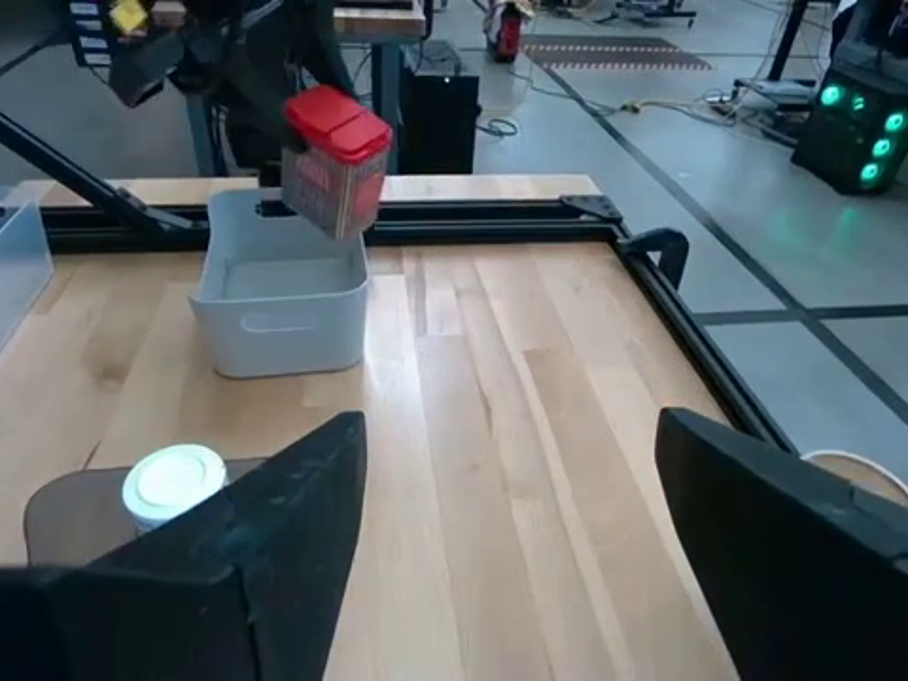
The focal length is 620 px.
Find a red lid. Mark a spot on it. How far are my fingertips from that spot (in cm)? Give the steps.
Where the fingertips would meet: pixel (506, 444), depth ≈ 10.9 cm
Red lid: pixel (330, 120), depth ≈ 39.1 cm
Ahead = object depth - fingertip depth = 39.1 - 10.9 = 28.2 cm
Right of the fingertips ≈ -8.5 cm
Down from the fingertips ≈ -15.8 cm
Total distance = √(ahead² + right² + down²) = √(28.2² + (-8.5)² + (-15.8)²) = 33.4 cm
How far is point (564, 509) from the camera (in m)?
0.412
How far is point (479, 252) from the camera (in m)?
0.686
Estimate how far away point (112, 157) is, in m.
2.730
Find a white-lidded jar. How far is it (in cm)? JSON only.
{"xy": [178, 475], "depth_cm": 28.1}
